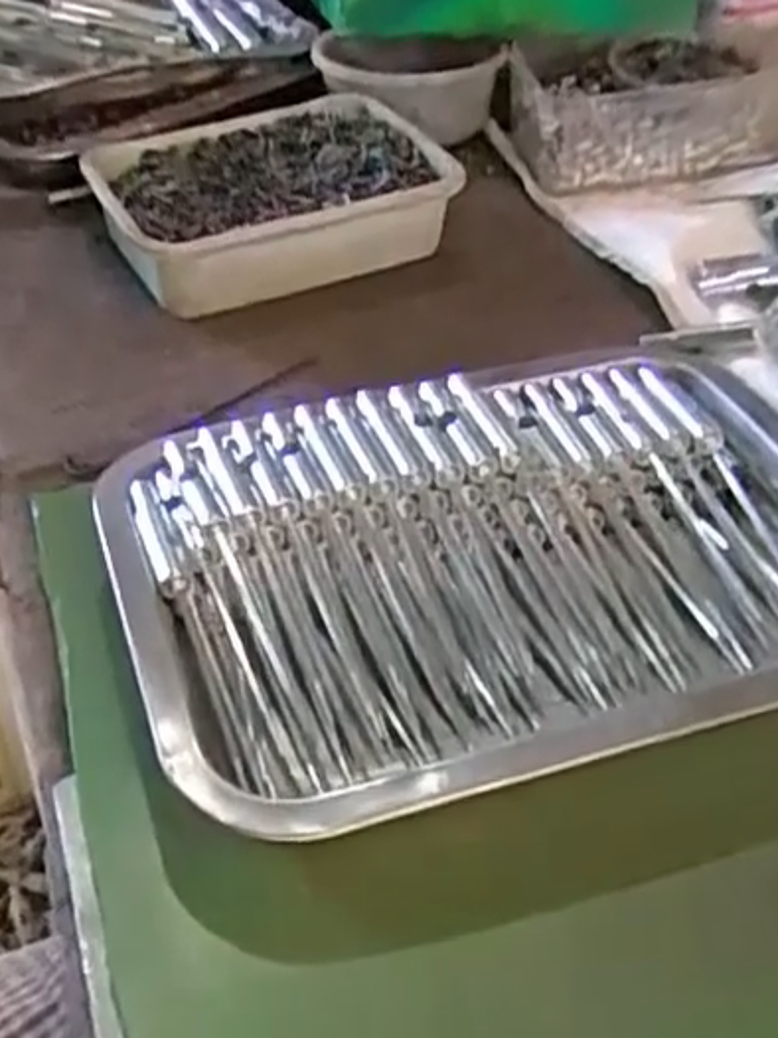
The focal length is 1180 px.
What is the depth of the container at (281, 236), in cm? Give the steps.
Endpoints: (112, 241), (461, 163)
True span ≈ 19.1 cm
Apparent span = √((461 − 112)² + (241 − 163)²) = 358 px
Distance from the camera = focal length × true span / apparent span = 1180 × 19.1 / 358 = 63.0 cm
